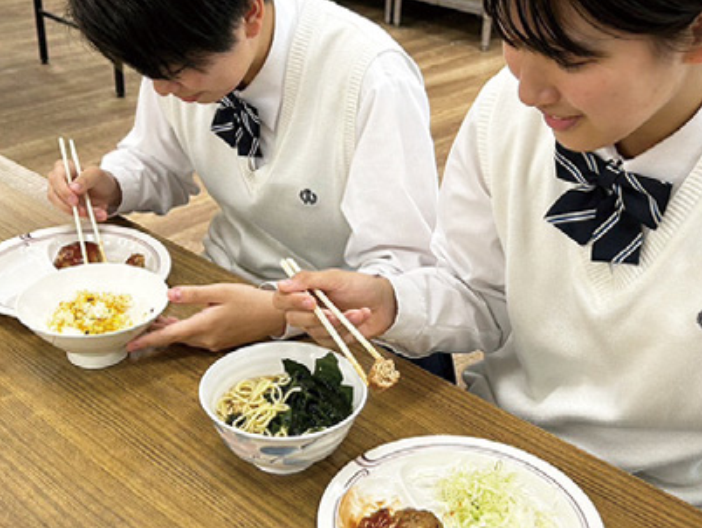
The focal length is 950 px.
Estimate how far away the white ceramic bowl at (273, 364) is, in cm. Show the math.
Opposite edges: (197, 395), (368, 395)
Actual span ≈ 18.8 cm
Span in pixels = 368 − 197 = 171 px
Distance = focal length × actual span / span in pixels = 950 × 18.8 / 171 = 104.4 cm
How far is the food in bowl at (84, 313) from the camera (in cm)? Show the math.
Opposite edges: (47, 322), (132, 322)
Actual span ≈ 11.3 cm
Span in pixels = 132 − 47 = 85 px
Distance = focal length × actual span / span in pixels = 950 × 11.3 / 85 = 126.3 cm
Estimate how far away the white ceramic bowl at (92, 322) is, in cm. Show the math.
Opposite edges: (14, 306), (167, 306)
Actual span ≈ 20.7 cm
Span in pixels = 167 − 14 = 153 px
Distance = focal length × actual span / span in pixels = 950 × 20.7 / 153 = 128.5 cm
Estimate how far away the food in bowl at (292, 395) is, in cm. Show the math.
Opposite edges: (215, 414), (353, 387)
Actual span ≈ 16.0 cm
Span in pixels = √((353 − 215)² + (414 − 387)²) = 141 px
Distance = focal length × actual span / span in pixels = 950 × 16.0 / 141 = 107.8 cm
